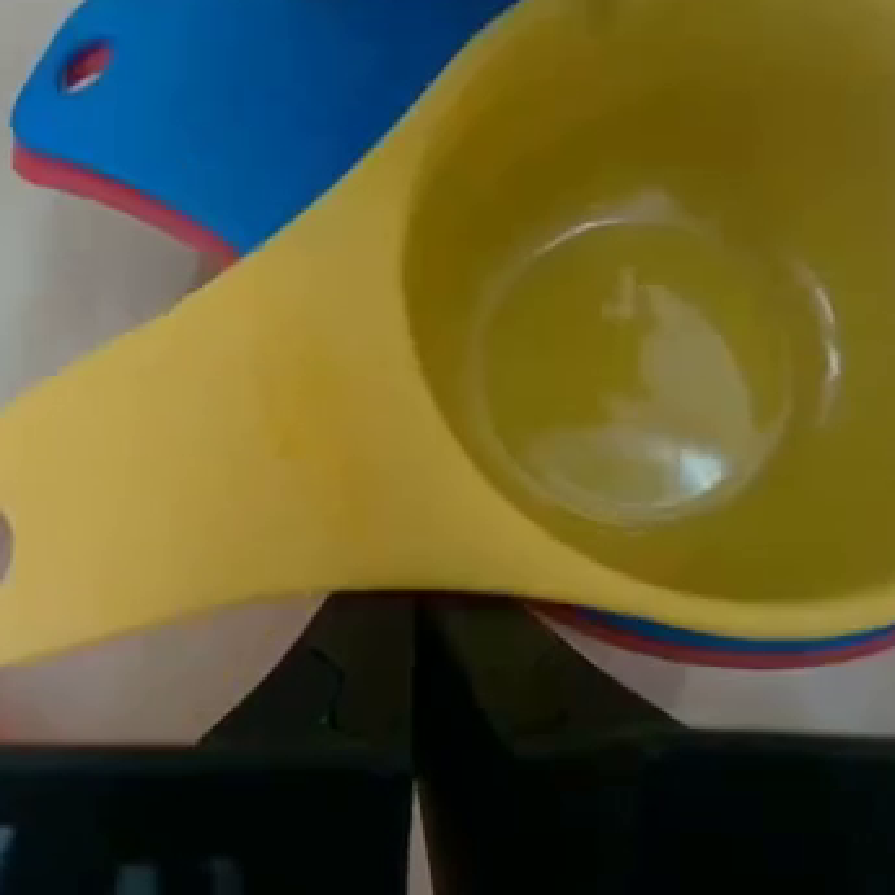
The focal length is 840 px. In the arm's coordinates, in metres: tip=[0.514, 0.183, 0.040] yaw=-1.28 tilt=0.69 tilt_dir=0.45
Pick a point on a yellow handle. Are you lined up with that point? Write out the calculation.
Yellow handle: pixel (333, 517)
Going straight down, the gripper lands at: (405, 579)
Error right in the picture ≈ -0.006 m
Error up in the picture ≈ 0.003 m
Picture right, in the arm's axes = (cos(yaw), sin(yaw)) = (cos(-1.28), sin(-1.28)) = (0.287, -0.958)
Picture up, in the arm's axes = (-sin(yaw), cos(yaw)) = (0.958, 0.287)
Move = error right × picture right + error up × picture up = -0.006 × (0.287, -0.958) + 0.003 × (0.958, 0.287) = (0.001, 0.007) m
Target = tip + move = (0.514, 0.183) + (0.001, 0.007) = (0.515, 0.190) m
Distance to move = √(0.001² + 0.007²) = 0.007 m
Lined up (within 0.02 m)? 0.007 < 0.02, so yes
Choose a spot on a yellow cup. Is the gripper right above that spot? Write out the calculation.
Yellow cup: pixel (644, 351)
Going straight down, the gripper lands at: (405, 579)
Error right in the picture ≈ 0.038 m
Error up in the picture ≈ 0.037 m
Picture right, in the arm's axes = (cos(yaw), sin(yaw)) = (cos(-1.28), sin(-1.28)) = (0.287, -0.958)
Picture up, in the arm's axes = (-sin(yaw), cos(yaw)) = (0.958, 0.287)
Move = error right × picture right + error up × picture up = 0.038 × (0.287, -0.958) + 0.037 × (0.958, 0.287) = (0.046, -0.026) m
Target = tip + move = (0.514, 0.183) + (0.046, -0.026) = (0.560, 0.157) m
Distance to move = √(0.046² + (-0.026)²) = 0.053 m
Lined up (within 0.02 m)? 0.053 ≥ 0.02, so no
